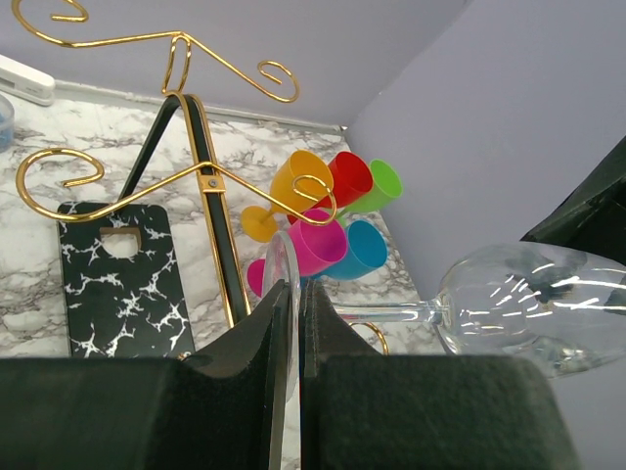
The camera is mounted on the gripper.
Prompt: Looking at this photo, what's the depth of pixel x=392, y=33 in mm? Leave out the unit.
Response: 785

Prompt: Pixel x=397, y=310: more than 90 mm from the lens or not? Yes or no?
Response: yes

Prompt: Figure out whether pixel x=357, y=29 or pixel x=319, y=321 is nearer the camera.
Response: pixel x=319, y=321

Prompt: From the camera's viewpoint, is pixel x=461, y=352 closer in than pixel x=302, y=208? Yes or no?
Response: yes

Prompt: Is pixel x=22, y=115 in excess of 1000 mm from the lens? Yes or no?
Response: no

